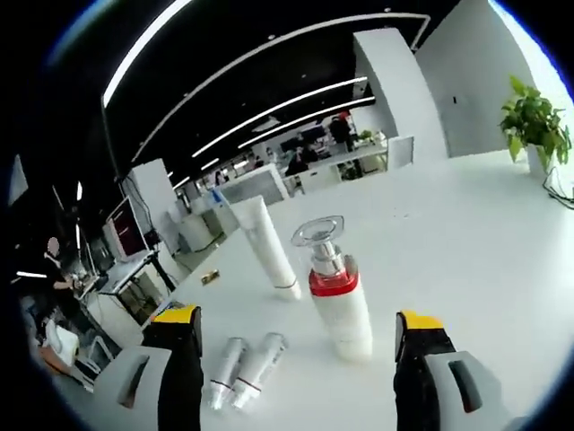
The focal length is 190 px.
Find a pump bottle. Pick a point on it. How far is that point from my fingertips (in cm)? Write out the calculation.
Where the fingertips would meet: pixel (314, 302), depth: about 12.8 cm
Pump bottle: pixel (339, 301), depth: about 12.7 cm
Forward = object depth - fingertip depth = 12.7 - 12.8 = -0.1 cm
Right of the fingertips: about 1.8 cm
Down from the fingertips: about 0.0 cm
Distance = sqrt(forward^2 + right^2 + down^2) = sqrt((-0.1)^2 + 1.8^2 + 0.0^2) = 1.8 cm
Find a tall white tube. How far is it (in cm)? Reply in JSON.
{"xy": [265, 244], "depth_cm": 27.2}
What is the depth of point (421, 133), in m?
1.953
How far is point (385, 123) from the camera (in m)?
2.394
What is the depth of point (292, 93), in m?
3.727
